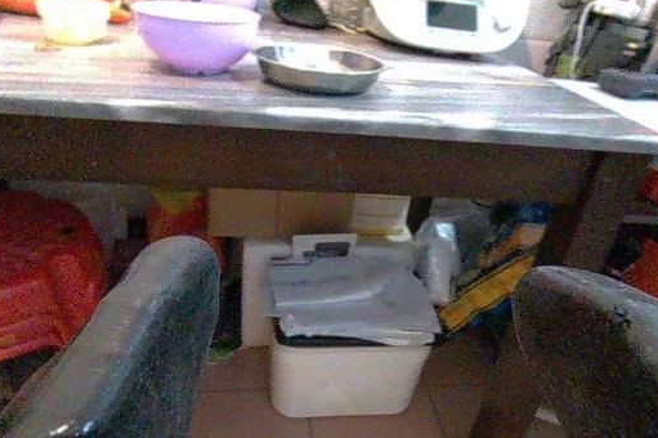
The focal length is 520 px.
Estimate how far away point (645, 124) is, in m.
0.658
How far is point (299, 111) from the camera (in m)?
0.515
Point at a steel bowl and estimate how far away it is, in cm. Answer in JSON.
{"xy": [338, 74], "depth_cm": 54.9}
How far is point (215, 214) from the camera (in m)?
1.064
